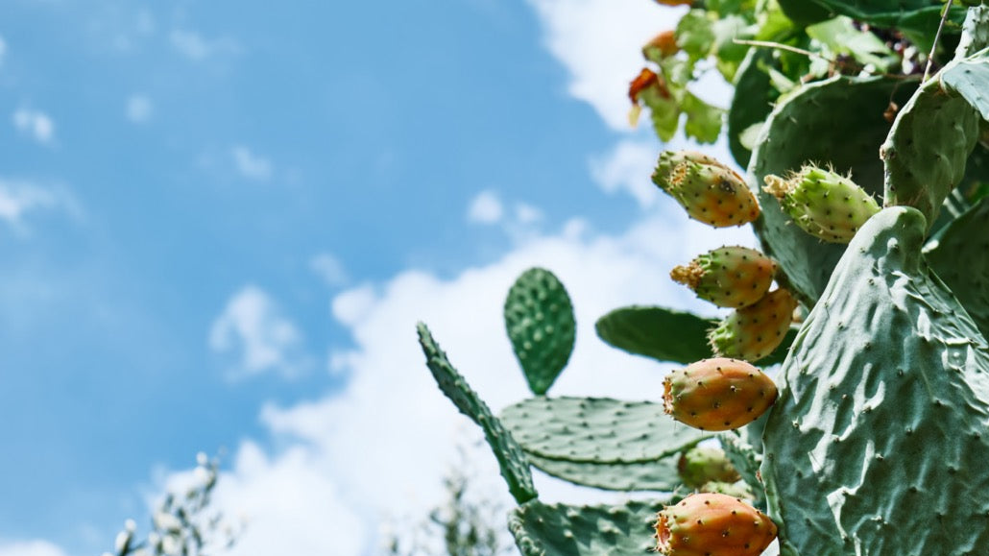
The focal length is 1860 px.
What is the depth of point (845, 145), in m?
1.458
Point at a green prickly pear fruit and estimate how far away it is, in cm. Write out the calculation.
Pixel: (713, 533)
Opposite edges: (658, 531), (776, 533)
Size in pixels = sqrt((776 - 658)^2 + (533 - 531)^2) = 118 px
True size ≈ 7.4 cm
Distance = focal length * true size / size in pixels = 1860 * 7.4 / 118 = 116.6 cm
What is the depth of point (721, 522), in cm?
116.1
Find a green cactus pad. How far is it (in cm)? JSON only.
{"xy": [898, 451], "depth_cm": 110.9}
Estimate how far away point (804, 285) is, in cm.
139.1
